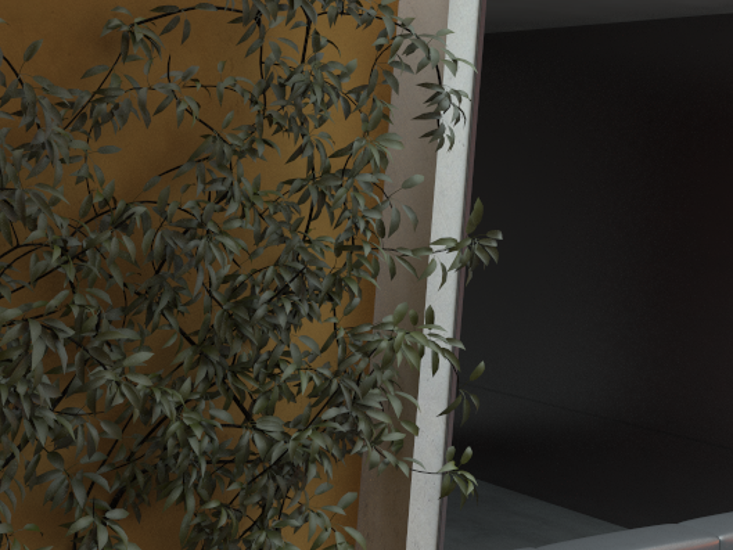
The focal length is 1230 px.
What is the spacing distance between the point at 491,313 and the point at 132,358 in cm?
542

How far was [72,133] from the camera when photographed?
324cm

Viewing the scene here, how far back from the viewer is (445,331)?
371 centimetres

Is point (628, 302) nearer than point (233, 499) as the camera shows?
No

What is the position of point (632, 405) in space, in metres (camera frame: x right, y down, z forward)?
(1.56, 0.77, 7.15)

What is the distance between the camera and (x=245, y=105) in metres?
3.52

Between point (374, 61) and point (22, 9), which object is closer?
point (22, 9)

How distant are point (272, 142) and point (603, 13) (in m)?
4.23

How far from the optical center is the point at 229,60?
3.48 metres

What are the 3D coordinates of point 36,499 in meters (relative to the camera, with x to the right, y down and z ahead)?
(-0.83, 0.57, 3.29)

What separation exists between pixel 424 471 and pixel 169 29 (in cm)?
148

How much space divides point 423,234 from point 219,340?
73cm

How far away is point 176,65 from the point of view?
3387 millimetres

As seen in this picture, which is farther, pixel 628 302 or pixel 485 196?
pixel 485 196

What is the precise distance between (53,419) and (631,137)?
16.6 ft

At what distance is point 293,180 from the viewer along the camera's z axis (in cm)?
340

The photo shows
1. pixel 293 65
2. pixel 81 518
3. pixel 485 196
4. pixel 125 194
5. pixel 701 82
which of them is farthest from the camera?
pixel 485 196

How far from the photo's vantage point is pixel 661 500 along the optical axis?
6970mm

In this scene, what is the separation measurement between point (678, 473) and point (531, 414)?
1229mm

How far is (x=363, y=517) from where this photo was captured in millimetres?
3868

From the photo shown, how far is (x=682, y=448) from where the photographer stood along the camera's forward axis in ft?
22.5

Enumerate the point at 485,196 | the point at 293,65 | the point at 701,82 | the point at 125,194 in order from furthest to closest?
the point at 485,196
the point at 701,82
the point at 293,65
the point at 125,194

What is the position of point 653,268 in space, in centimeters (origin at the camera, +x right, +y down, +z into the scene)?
(167, -4, 704)
